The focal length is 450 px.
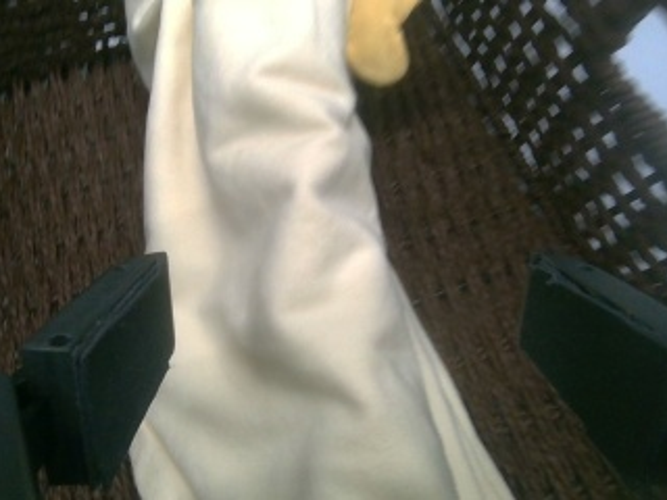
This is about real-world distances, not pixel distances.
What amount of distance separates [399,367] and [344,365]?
0.61 inches

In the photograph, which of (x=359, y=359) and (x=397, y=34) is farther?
(x=397, y=34)

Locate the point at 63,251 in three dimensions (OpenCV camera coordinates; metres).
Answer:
(-0.120, 0.000, 0.191)

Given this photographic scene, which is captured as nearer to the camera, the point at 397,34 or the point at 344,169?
the point at 344,169

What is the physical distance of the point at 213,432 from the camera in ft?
0.44

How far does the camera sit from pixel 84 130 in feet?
0.71

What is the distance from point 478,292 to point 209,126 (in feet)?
0.40

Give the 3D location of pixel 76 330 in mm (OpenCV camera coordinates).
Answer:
(-38, 12, 63)

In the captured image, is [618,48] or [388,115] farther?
[388,115]

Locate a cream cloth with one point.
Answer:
(276, 259)

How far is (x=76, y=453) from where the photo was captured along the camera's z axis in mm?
62

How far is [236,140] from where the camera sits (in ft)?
0.46

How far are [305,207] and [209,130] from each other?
0.05m

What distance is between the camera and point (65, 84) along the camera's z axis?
0.741ft

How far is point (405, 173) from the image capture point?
20.8 cm

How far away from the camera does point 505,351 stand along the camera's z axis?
0.580 feet

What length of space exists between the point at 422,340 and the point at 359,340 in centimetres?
5.7

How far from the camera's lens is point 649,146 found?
0.15m
